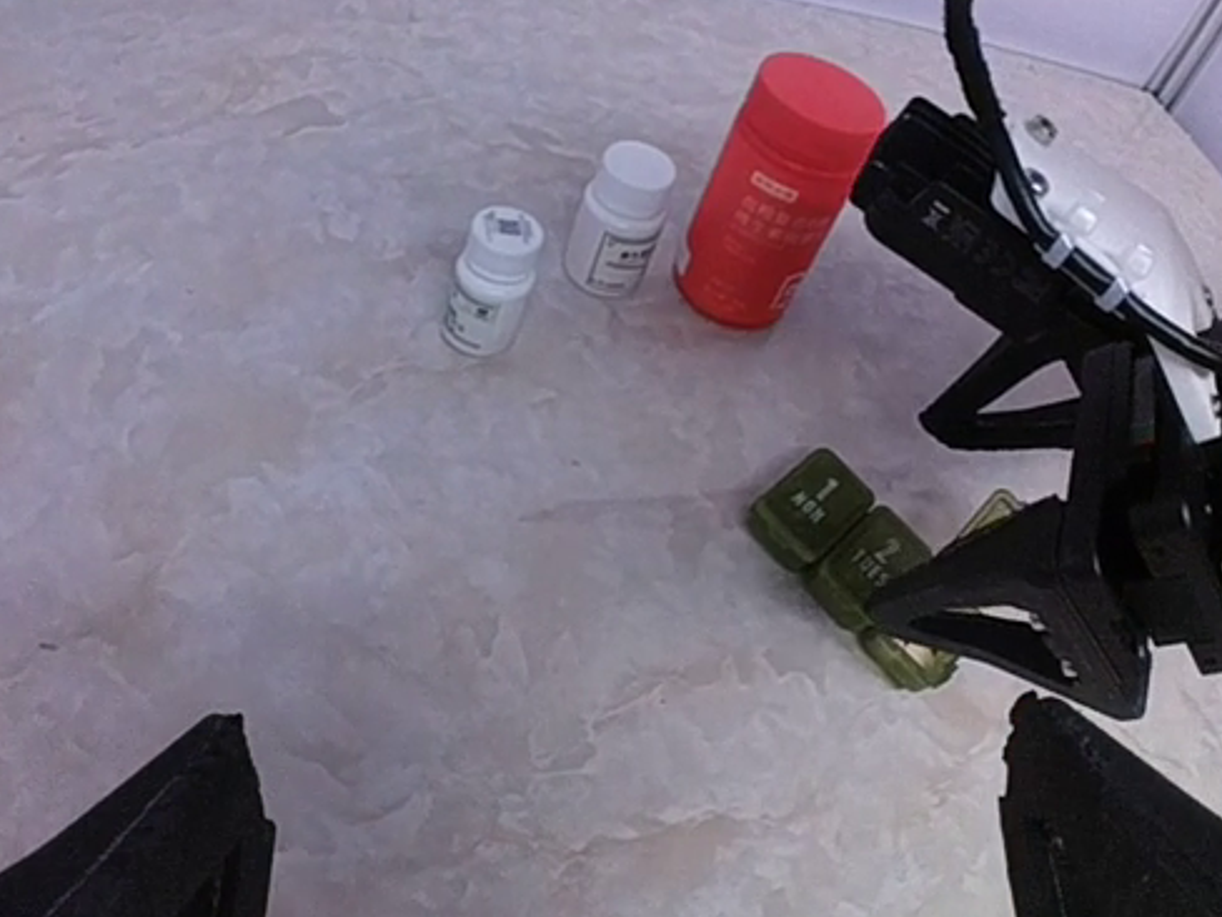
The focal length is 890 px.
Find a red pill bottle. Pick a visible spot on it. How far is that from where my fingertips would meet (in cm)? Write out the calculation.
Where the fingertips would meet: pixel (632, 767), depth ~ 9.4 cm
Red pill bottle: pixel (810, 121), depth ~ 29.8 cm
Forward = object depth - fingertip depth = 29.8 - 9.4 = 20.4 cm
Right of the fingertips ~ 6.4 cm
Down from the fingertips ~ -12.3 cm
Distance = sqrt(forward**2 + right**2 + down**2) = sqrt(20.4**2 + 6.4**2 + (-12.3)**2) = 24.7 cm
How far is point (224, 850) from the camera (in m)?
0.082
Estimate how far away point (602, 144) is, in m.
0.433
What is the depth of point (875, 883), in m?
0.228
